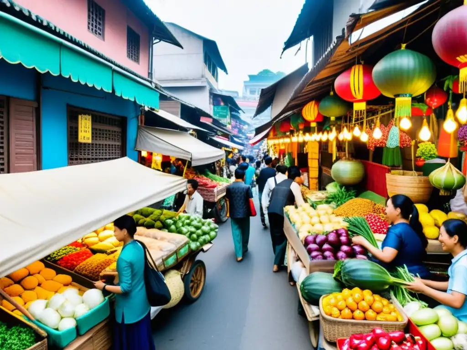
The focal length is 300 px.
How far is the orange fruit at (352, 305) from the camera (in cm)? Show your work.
Endpoints: (346, 299), (356, 309)
Real size ≈ 14.0 cm
Size in the image = √((356 − 346)² + (309 − 299)²) = 14 px
Distance from the camera = focal length × real size / size in the image = 300 × 14.0 / 14 = 300.0 cm
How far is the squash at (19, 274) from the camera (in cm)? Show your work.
Endpoints: (10, 278), (28, 270)
Real size ≈ 21.4 cm
Size in the image = √((28 − 10)² + (278 − 270)²) = 20 px
Distance from the camera = focal length × real size / size in the image = 300 × 21.4 / 20 = 321.0 cm
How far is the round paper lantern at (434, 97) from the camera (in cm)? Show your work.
Endpoints: (427, 105), (443, 89)
Real size ≈ 27.6 cm
Size in the image = √((443 − 427)² + (105 − 89)²) = 23 px
Distance from the camera = focal length × real size / size in the image = 300 × 27.6 / 23 = 360.0 cm
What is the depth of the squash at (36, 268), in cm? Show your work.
Endpoints: (29, 272), (43, 263)
Real size ≈ 19.7 cm
Size in the image = √((43 − 29)² + (272 − 263)²) = 17 px
Distance from the camera = focal length × real size / size in the image = 300 × 19.7 / 17 = 347.6 cm
